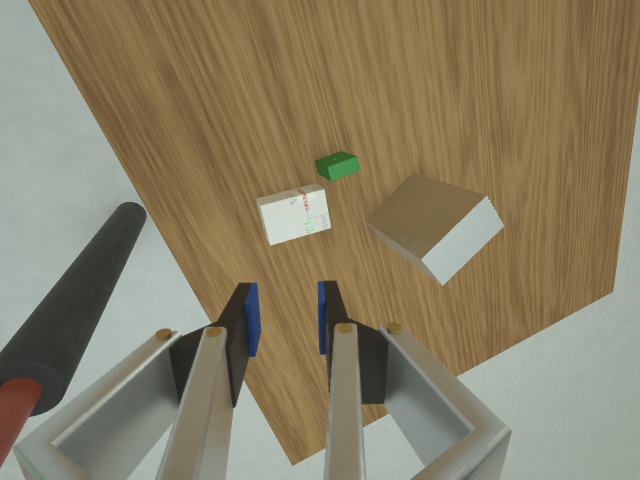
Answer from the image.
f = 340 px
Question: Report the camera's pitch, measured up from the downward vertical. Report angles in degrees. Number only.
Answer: 28

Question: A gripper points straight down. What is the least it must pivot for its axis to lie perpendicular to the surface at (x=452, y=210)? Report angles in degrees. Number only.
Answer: 90

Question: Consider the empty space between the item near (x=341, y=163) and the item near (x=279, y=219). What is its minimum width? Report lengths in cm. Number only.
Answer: 1.3

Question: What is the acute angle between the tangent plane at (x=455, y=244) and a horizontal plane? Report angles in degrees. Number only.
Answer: 0

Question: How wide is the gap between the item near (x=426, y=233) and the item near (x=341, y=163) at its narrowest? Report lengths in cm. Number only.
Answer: 8.7

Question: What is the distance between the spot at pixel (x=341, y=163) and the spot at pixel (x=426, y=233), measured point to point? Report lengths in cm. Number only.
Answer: 13.2

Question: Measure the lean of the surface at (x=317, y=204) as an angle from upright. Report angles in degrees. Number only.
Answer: 90

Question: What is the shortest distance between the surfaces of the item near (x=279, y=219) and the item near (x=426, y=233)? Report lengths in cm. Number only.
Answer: 6.7

